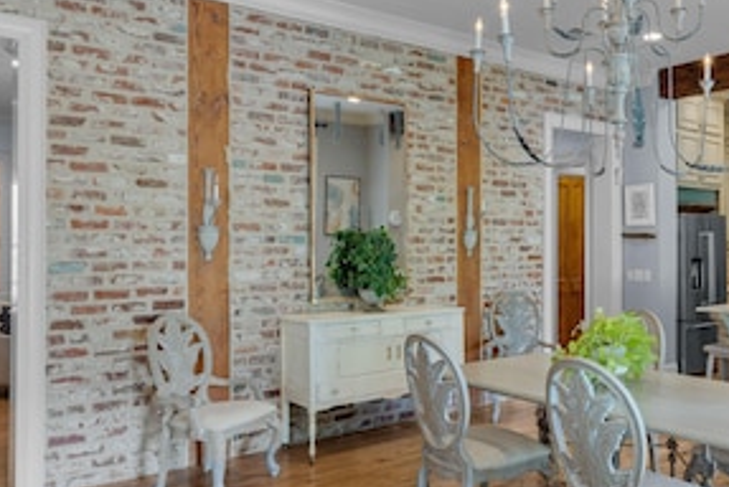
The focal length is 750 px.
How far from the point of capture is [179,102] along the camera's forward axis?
4443mm

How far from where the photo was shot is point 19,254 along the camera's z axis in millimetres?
4061

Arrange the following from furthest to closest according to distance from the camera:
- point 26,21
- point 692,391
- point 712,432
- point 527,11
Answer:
point 527,11 → point 26,21 → point 692,391 → point 712,432

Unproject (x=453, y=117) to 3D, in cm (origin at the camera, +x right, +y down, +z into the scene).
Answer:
(68, -93, 550)

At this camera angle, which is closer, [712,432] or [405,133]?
[712,432]

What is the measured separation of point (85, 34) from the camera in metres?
4.19

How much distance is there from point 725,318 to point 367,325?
2.56m

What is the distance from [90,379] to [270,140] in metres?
1.67

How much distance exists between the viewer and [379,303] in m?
4.79

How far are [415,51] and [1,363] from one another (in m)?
4.47

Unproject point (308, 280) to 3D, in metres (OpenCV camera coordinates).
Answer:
(-0.32, 0.23, 4.87)

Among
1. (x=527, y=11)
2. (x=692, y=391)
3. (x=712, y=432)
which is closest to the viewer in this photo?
(x=712, y=432)

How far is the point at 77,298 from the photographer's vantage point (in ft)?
13.6

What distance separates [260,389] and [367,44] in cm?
236

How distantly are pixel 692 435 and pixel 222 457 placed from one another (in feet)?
7.99

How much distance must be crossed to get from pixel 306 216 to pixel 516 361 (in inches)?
71.3

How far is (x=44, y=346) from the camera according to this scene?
4.06 m

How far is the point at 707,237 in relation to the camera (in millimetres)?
6381

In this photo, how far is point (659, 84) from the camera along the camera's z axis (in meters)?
6.26

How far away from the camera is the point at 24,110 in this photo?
13.3 ft

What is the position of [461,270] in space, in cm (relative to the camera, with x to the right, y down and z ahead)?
(74, 20, 553)

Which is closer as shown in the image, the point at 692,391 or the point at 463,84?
the point at 692,391
